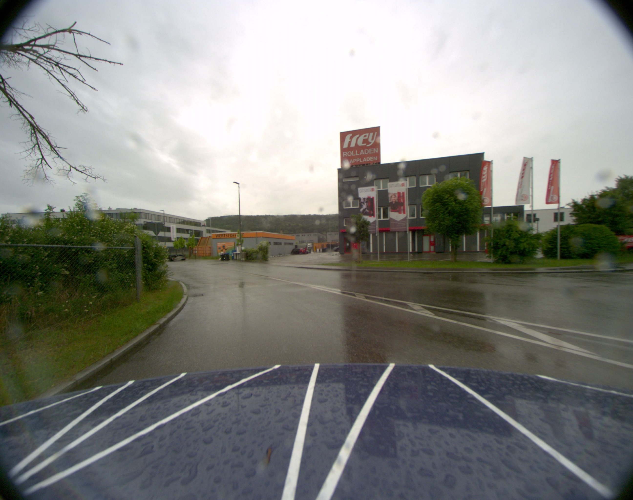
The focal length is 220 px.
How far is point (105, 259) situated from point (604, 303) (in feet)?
45.3

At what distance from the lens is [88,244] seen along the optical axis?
595cm

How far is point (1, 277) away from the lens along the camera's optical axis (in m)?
3.96

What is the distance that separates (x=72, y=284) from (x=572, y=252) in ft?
86.3

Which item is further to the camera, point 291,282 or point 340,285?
point 291,282

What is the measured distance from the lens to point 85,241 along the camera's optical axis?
236 inches

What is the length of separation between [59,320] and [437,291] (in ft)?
32.5

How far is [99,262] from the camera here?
6444 mm

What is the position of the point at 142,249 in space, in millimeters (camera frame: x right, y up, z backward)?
(-6484, 123, -8216)

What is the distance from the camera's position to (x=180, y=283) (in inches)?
469

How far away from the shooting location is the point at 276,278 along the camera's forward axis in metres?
12.9

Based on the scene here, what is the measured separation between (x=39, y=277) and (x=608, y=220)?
3093 centimetres

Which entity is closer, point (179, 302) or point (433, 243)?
point (179, 302)

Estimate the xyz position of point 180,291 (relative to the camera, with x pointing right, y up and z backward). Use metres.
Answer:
(-5.97, -1.68, -9.65)

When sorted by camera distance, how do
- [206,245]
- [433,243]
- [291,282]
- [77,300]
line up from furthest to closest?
[206,245]
[433,243]
[291,282]
[77,300]

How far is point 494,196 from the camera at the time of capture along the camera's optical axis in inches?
592

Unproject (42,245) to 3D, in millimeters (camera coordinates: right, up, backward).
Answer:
(-6289, 151, -5081)

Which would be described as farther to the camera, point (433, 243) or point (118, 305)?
point (433, 243)

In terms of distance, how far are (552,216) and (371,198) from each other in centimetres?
5802

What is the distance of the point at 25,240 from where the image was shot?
4.44 meters

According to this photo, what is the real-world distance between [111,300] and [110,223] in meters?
3.51

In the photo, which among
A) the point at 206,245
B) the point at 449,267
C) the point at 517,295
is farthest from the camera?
the point at 206,245

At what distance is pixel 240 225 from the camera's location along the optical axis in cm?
2951
